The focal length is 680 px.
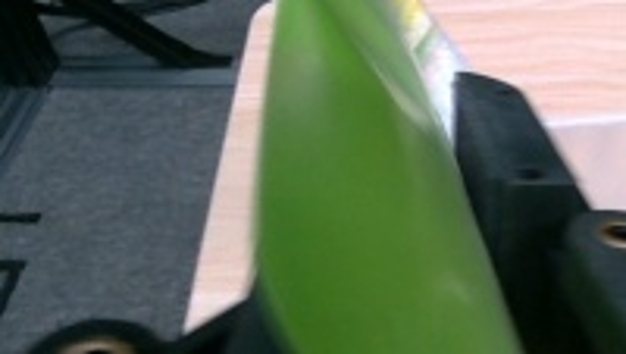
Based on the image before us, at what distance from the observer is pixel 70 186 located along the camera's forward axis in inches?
46.23

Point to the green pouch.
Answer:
(367, 227)

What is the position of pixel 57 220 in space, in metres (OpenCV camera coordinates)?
(-0.398, 0.067, 1.130)

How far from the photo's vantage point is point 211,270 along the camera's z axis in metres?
0.286

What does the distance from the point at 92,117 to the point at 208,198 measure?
1.030 ft

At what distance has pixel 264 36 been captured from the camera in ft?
1.264

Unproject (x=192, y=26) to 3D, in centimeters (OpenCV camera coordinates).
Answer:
(-24.0, -30.5, 139.3)

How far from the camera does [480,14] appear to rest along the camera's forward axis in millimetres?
375

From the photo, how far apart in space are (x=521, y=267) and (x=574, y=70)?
0.288m

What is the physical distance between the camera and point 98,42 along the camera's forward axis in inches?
54.97

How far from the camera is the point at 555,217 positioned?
78 millimetres

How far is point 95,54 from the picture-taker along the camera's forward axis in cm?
137.3

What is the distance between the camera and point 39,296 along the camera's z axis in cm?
104.4

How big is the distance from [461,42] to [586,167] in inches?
6.64

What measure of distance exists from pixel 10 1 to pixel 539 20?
1107 millimetres
